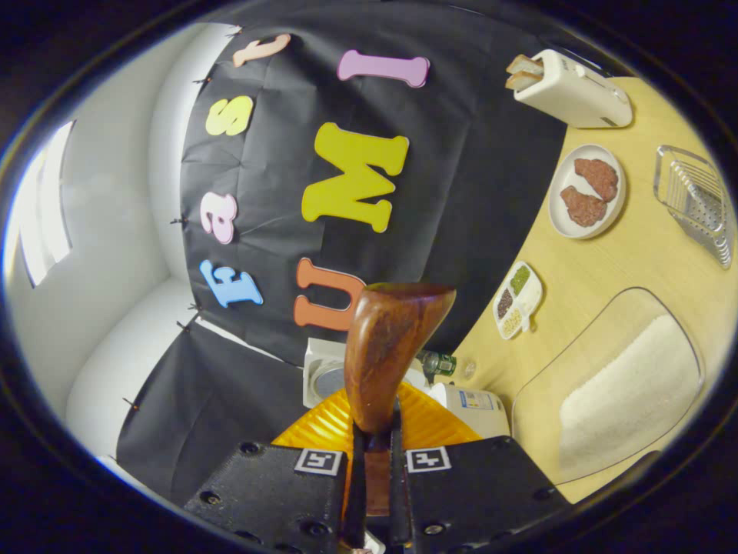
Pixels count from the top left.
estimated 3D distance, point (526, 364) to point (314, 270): 74.1 cm.
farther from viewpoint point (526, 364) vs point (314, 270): Point (314, 270).
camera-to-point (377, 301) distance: 7.7 cm.
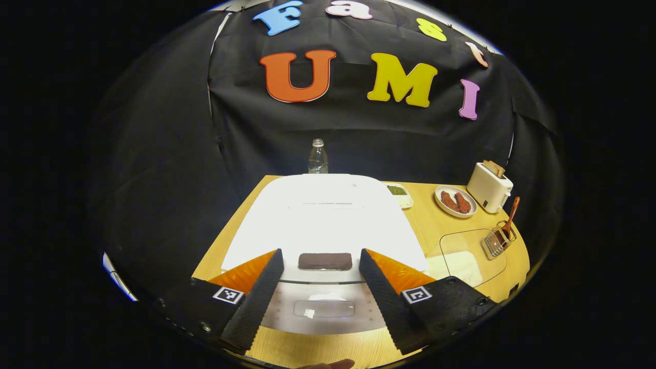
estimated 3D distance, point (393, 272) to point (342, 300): 6.2 cm.
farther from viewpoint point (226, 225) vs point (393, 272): Point (226, 225).
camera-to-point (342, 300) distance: 11.8 cm.
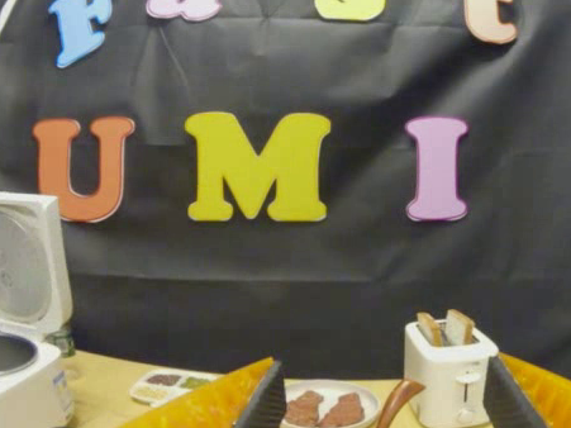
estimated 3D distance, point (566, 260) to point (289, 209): 74.8 cm.
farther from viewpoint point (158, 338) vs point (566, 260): Point (158, 338).
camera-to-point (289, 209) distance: 102.3 cm.
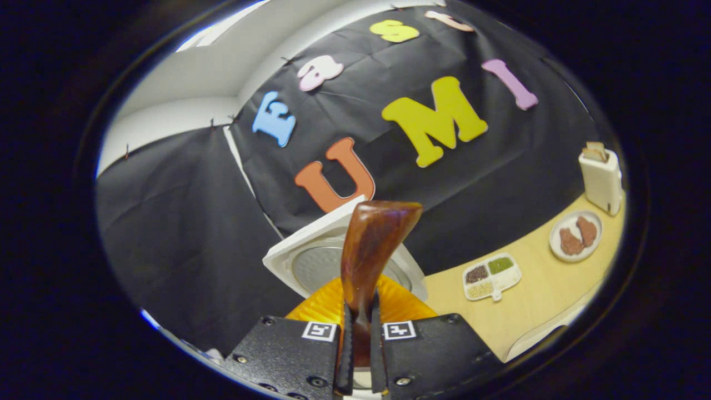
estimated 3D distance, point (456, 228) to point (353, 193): 45.0 cm.
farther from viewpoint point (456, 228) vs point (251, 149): Point (251, 149).
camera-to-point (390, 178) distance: 66.4 cm.
